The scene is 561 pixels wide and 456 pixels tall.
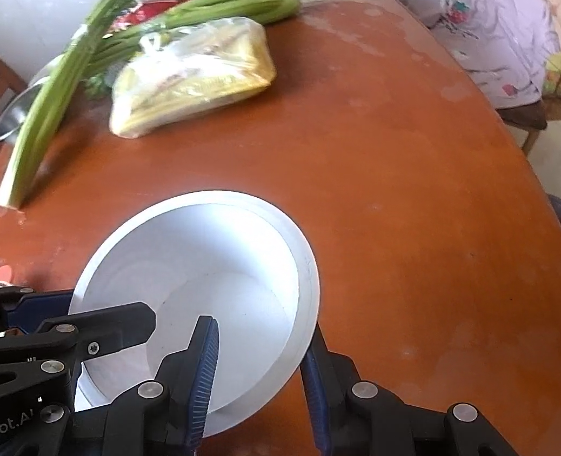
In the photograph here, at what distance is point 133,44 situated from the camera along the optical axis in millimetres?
437

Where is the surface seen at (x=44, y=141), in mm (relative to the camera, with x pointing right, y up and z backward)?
(-341, 130, -387)

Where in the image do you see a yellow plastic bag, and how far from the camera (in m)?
[195,81], 0.359 m

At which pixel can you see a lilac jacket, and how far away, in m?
(493, 27), 0.823 m

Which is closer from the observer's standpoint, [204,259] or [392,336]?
[204,259]

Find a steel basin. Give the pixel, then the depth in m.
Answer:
(19, 114), 0.466 m

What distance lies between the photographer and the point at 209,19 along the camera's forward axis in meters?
0.446

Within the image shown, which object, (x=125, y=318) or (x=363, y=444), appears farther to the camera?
(x=125, y=318)

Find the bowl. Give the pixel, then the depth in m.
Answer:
(211, 270), 0.173 m

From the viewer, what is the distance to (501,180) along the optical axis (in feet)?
0.928

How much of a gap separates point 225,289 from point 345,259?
0.428ft

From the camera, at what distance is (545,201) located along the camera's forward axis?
262 mm

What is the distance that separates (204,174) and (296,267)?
243 mm

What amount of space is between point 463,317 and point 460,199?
11.3cm

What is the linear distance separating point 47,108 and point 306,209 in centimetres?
39.7

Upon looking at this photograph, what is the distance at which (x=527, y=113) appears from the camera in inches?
29.13

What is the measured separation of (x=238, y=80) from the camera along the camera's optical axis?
35.8 centimetres

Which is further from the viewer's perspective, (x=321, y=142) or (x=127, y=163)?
(x=127, y=163)

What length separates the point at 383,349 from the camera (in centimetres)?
22.6

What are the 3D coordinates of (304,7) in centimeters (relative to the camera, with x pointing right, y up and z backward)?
(5.1, 42.0, -53.7)

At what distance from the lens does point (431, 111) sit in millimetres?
344
